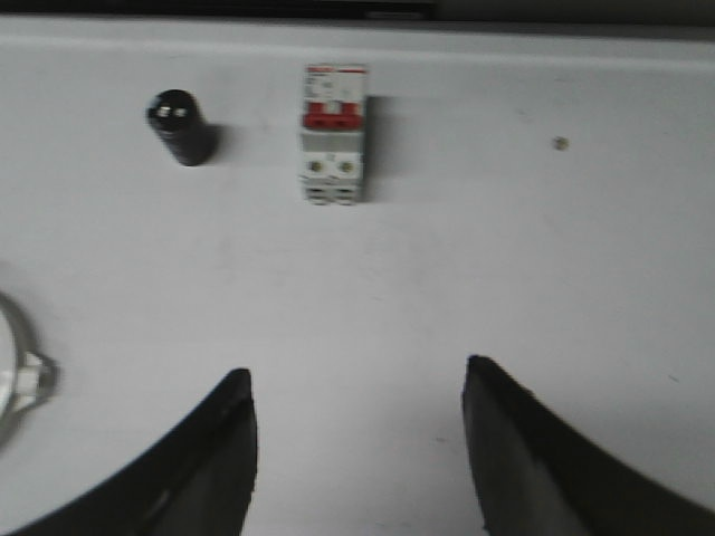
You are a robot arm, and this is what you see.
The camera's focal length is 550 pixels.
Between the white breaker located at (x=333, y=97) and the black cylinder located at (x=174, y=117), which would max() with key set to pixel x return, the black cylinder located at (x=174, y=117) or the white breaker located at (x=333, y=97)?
the white breaker
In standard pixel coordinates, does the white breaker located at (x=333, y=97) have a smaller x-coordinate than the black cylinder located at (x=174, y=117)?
no
